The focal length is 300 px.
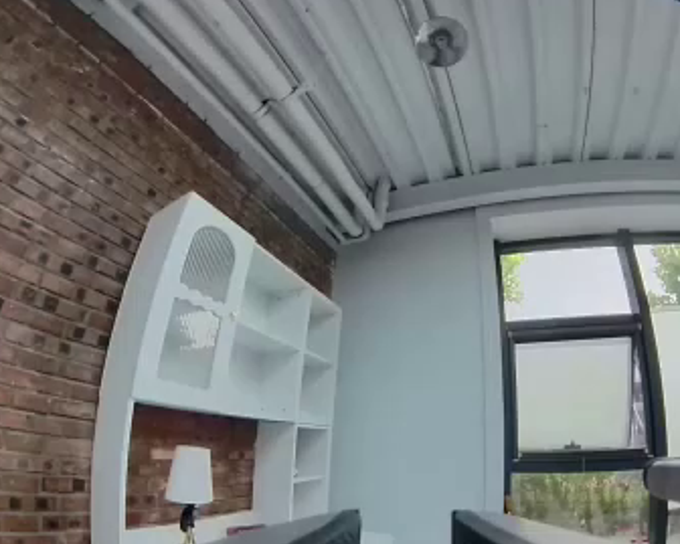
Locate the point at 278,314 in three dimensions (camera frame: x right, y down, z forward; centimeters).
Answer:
(-31.4, 20.6, 156.5)

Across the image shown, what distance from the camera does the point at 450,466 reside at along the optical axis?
4.304 feet

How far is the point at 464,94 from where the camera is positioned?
1.64m

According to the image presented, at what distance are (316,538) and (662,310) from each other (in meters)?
2.42

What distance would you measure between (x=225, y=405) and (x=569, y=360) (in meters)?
1.97

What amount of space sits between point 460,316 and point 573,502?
136.6cm

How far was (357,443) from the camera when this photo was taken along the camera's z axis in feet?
5.35

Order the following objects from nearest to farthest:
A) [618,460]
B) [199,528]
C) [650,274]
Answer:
[199,528] < [618,460] < [650,274]

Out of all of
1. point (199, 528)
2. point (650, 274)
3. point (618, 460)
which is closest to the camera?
point (199, 528)

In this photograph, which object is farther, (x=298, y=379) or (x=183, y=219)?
(x=298, y=379)

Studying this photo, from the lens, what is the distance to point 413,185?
2.32 metres

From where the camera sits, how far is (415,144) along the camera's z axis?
6.525 feet

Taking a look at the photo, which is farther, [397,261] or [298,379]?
[397,261]

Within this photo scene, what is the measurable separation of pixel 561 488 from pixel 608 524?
386 mm

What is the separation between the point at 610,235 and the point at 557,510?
6.497ft

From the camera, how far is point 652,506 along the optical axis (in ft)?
2.63

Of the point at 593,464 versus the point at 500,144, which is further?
the point at 500,144

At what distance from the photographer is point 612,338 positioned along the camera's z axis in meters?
1.47

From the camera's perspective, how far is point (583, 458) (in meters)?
1.16

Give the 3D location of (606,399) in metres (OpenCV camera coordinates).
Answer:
(1.639, 0.707, 1.328)

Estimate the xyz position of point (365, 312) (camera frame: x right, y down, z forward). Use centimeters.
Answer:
(16.7, 27.0, 207.6)

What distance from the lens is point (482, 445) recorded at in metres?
1.29

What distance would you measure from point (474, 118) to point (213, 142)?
57.36 inches
